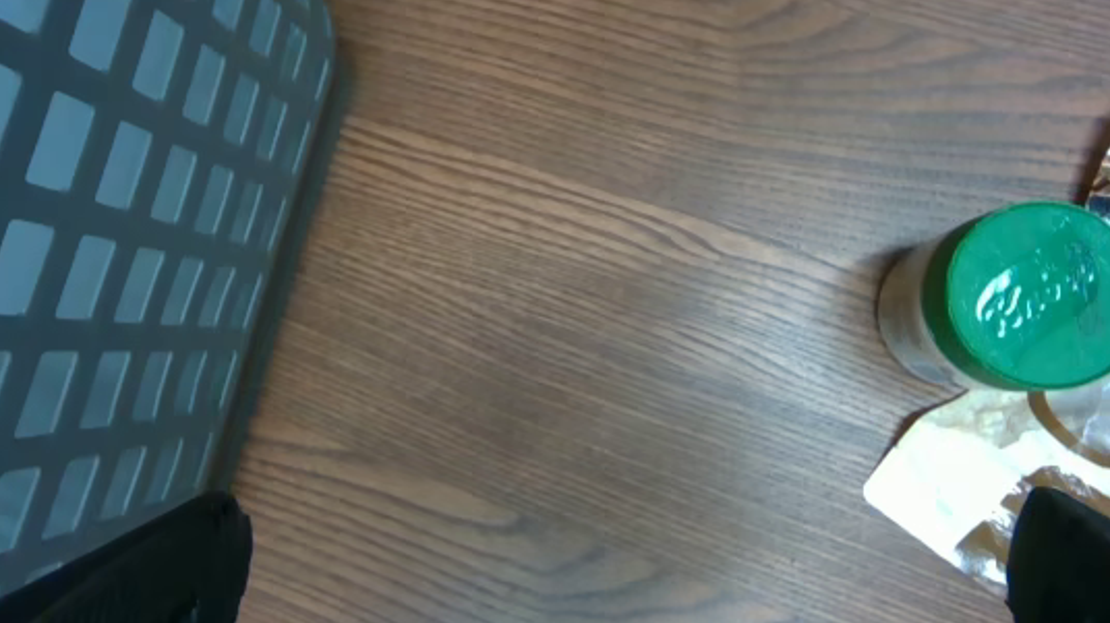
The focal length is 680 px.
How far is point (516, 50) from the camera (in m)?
0.348
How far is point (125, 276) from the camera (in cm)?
21.5
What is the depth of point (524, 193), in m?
0.338
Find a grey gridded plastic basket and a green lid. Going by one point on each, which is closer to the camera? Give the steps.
Grey gridded plastic basket: at (137, 30), depth ~ 19.5 cm
Green lid: at (1034, 284), depth ~ 22.7 cm
Depths: 19.5 < 22.7
Answer: grey gridded plastic basket
